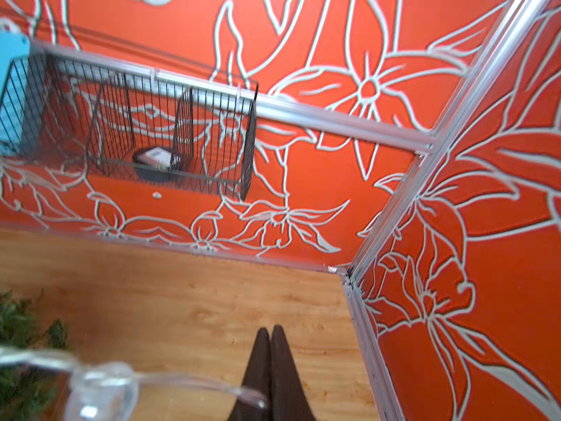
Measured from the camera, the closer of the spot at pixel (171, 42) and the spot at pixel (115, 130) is the spot at pixel (171, 42).
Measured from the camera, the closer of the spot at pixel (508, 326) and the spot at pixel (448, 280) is the spot at pixel (508, 326).
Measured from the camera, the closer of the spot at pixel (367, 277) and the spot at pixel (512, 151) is the spot at pixel (512, 151).
